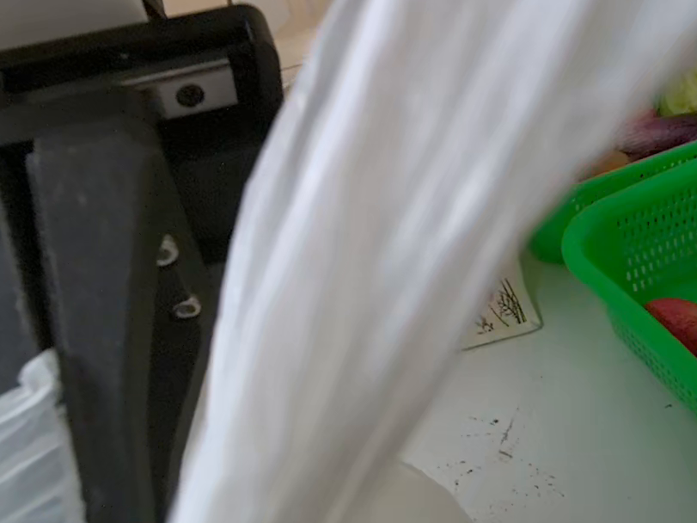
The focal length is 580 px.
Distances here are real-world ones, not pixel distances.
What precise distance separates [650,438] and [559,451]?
0.210 feet

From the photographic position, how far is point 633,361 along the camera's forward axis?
477 millimetres

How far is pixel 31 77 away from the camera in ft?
0.375

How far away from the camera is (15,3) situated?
106mm

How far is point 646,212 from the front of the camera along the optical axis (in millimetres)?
501

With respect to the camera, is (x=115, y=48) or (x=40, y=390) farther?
(x=115, y=48)

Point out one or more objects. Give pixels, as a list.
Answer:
- handle strip [390, 240]

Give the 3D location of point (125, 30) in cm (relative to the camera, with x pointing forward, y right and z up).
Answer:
(11.7, -4.4, 4.3)

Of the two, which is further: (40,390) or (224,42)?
(224,42)

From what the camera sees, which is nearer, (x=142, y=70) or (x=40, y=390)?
(x=40, y=390)

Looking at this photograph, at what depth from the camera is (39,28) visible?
113 millimetres

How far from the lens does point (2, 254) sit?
0.095m

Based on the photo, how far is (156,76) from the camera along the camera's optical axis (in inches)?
4.64

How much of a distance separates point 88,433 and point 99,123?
50 millimetres

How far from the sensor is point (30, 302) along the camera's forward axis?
0.094m

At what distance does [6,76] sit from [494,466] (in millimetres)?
416

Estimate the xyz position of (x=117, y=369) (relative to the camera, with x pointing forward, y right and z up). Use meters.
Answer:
(0.093, -0.037, -0.017)
